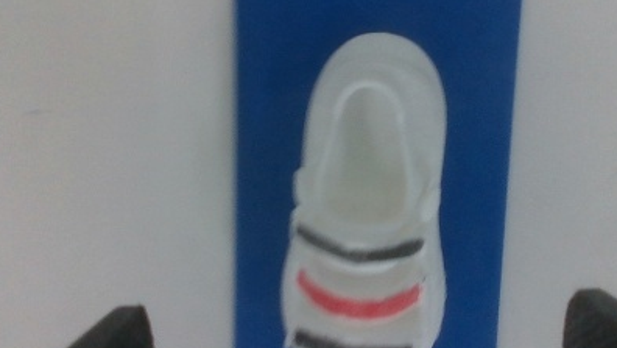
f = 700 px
1. Where in the image do you see the blue mat, and how far from the camera (in centimeters)? Don't guess: give 'N/A' if it isn't shown.
260,83, 24.7 centimeters
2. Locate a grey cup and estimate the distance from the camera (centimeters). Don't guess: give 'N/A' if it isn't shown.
N/A
3. How far does the point at 204,75 lie from the point of view of this shot?
25.0 centimeters
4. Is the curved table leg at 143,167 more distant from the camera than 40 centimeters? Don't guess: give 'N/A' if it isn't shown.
N/A
5. How far is the point at 309,262 from the point at 240,63?
7.4 centimeters
